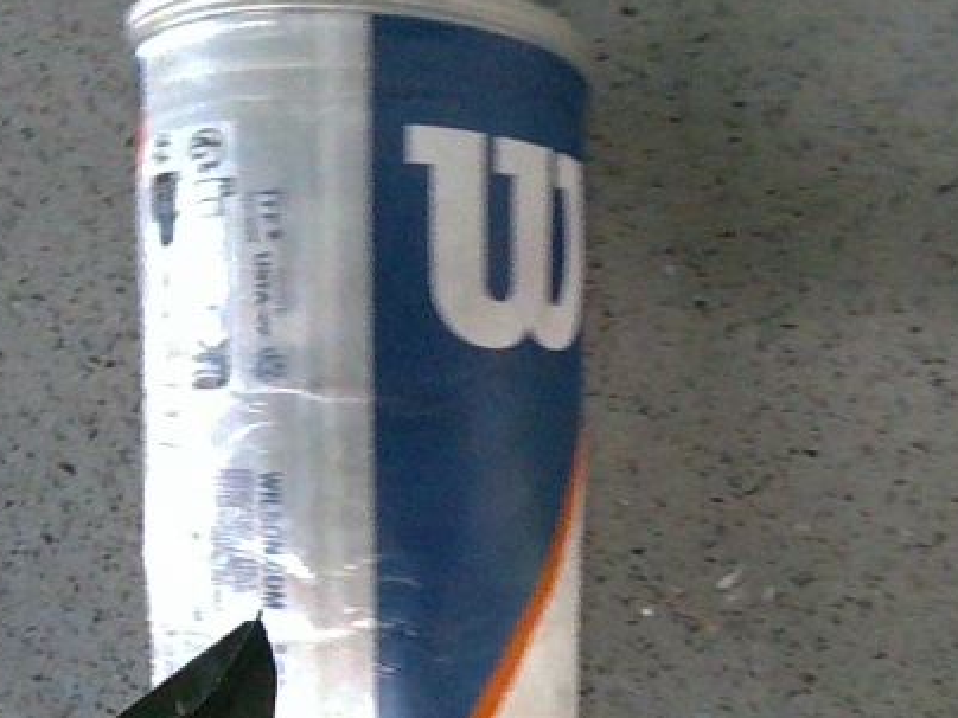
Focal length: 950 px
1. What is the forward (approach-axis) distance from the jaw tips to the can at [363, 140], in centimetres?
~5.1 cm
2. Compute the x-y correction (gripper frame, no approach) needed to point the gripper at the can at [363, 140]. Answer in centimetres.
Left 3.5 cm and up 4.2 cm
